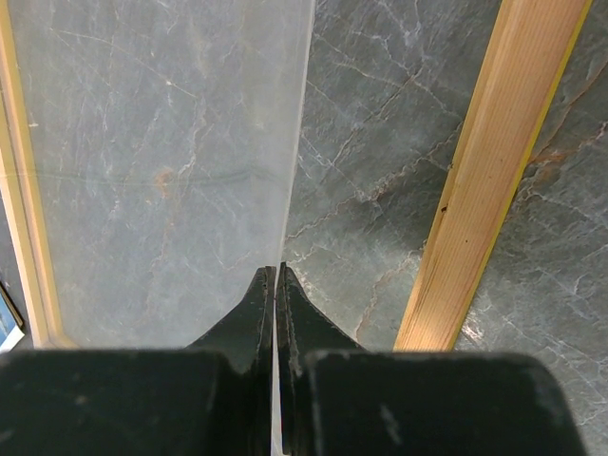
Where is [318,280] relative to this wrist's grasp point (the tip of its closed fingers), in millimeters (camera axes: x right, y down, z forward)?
(17, 7, 39)

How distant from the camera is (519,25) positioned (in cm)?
11.2

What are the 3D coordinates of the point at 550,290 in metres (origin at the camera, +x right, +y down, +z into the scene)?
(0.079, 0.020, 0.136)

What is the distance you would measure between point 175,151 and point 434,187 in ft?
0.44

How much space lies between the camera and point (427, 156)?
14.3 centimetres

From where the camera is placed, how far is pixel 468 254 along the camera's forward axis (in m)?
0.14

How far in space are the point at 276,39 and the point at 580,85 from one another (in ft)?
0.34

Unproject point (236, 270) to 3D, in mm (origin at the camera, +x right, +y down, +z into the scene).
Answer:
(-36, 22, 215)

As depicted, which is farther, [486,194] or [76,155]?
[76,155]

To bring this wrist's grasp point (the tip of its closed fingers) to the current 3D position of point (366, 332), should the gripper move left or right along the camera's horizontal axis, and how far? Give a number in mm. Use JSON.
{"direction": "right", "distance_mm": 37}

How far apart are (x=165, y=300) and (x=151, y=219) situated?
0.184ft

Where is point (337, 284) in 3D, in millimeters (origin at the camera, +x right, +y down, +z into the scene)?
(15, 25, 182)

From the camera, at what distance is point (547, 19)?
0.361ft

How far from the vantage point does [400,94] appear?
0.14m

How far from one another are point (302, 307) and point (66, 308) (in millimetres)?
339

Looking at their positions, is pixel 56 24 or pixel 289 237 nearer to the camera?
pixel 289 237

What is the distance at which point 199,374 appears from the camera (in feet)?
0.10

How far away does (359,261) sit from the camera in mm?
173

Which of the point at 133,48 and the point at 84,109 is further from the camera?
the point at 84,109

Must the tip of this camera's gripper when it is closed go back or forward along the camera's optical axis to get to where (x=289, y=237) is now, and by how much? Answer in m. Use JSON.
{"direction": "forward", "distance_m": 0.040}

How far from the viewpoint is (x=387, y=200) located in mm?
157

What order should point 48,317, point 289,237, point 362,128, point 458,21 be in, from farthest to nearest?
1. point 48,317
2. point 289,237
3. point 362,128
4. point 458,21

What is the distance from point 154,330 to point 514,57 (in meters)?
0.26

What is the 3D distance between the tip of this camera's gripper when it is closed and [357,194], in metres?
0.05

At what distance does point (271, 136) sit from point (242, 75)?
0.093ft

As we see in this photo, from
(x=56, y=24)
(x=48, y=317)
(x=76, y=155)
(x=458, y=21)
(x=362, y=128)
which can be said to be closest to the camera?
(x=458, y=21)

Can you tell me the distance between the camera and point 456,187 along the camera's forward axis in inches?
5.23
